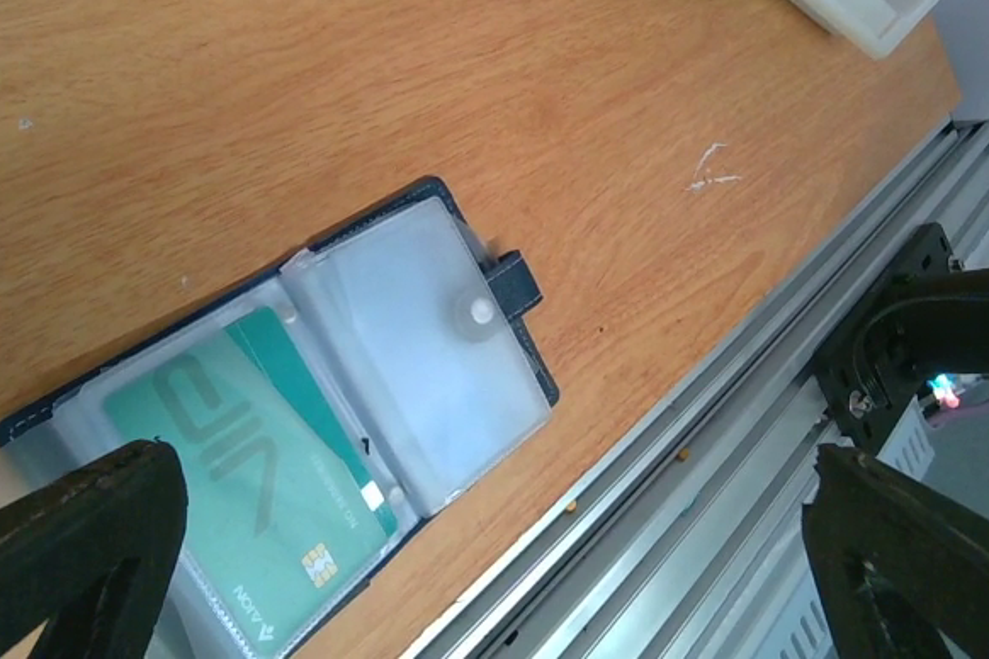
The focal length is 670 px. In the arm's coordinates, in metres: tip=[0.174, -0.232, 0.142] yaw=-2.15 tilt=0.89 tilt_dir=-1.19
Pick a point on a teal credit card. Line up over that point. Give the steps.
Teal credit card: pixel (293, 515)
Going straight down, the gripper lands at: (252, 441)
Error right in the image ≈ 0.014 m
Error up in the image ≈ -0.022 m
Image right, in the arm's axes = (cos(yaw), sin(yaw)) = (cos(-2.15), sin(-2.15)) = (-0.547, -0.837)
Image up, in the arm's axes = (-sin(yaw), cos(yaw)) = (0.837, -0.547)
Move = error right · image right + error up · image up = 0.014 · (-0.547, -0.837) + (-0.022) · (0.837, -0.547) = (-0.026, 0.000) m
Target = tip + move = (0.174, -0.232) + (-0.026, 0.000) = (0.148, -0.232) m
Length of the move = √((-0.026)² + 0.000²) = 0.026 m
Lined up before the move (within 0.02 m)? 0.026 ≥ 0.02, so no
